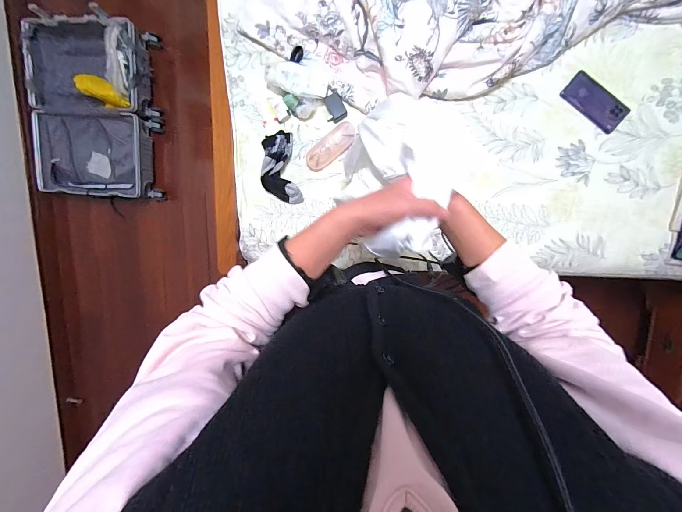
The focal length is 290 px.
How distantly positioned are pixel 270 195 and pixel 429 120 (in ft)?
1.604

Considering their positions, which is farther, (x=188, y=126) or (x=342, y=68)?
(x=188, y=126)

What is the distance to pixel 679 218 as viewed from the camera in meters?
0.803

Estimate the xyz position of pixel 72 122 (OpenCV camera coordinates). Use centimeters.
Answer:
(-138.5, -68.9, 150.2)

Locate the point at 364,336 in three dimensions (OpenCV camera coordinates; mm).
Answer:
(23, 78, 283)

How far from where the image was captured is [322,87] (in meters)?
0.791

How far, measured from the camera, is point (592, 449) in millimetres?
170

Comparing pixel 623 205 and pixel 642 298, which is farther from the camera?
pixel 642 298

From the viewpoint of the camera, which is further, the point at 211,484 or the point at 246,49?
the point at 246,49

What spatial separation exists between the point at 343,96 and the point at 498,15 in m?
0.413

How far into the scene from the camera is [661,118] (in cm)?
79.1

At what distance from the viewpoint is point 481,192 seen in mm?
809

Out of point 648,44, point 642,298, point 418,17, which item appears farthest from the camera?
point 642,298

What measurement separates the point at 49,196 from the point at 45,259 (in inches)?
14.20

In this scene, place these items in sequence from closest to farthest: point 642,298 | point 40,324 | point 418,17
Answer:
point 418,17 < point 642,298 < point 40,324

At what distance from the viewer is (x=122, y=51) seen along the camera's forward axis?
53.23 inches

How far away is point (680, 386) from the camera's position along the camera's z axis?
1249 mm

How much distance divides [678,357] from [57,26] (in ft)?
10.846

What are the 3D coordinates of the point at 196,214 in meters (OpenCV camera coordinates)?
(-0.776, -0.225, 1.564)

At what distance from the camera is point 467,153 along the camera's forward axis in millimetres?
793

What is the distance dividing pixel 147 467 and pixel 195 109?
172.6 cm

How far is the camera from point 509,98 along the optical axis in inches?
31.17

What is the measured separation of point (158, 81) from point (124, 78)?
5.52 inches
